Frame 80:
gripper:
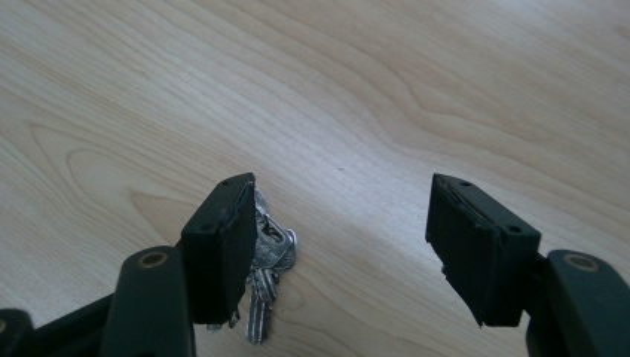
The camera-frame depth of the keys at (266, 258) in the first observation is 152 millimetres.
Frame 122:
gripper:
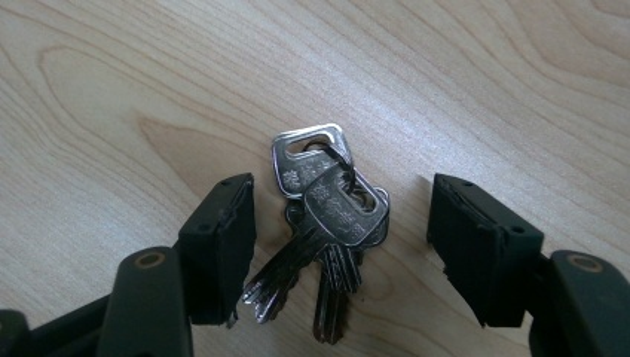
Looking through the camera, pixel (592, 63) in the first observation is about 182 millimetres away.
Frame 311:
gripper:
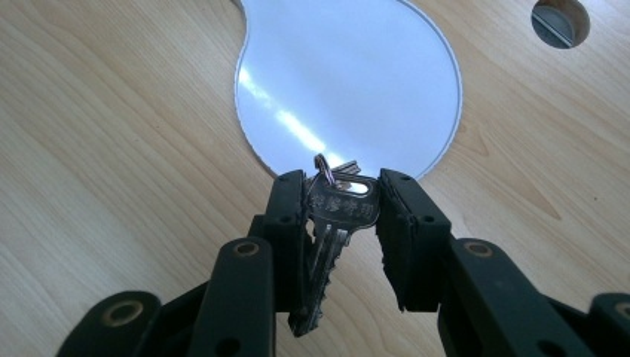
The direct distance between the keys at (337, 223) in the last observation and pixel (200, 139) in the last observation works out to 175 millimetres.
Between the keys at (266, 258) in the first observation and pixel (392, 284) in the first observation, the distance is 61 millimetres.
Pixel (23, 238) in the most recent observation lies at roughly 227 millimetres from the camera.
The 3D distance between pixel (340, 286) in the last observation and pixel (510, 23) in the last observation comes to 253 millimetres.
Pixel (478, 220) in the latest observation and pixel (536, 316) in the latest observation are 209 millimetres apart.
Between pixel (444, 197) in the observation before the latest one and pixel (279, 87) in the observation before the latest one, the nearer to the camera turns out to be pixel (444, 197) in the observation before the latest one.
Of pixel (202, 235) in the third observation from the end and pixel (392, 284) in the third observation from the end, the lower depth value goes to pixel (202, 235) in the third observation from the end.
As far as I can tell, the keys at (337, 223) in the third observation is 98 millimetres from the camera.
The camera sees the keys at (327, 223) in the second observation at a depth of 102 millimetres.
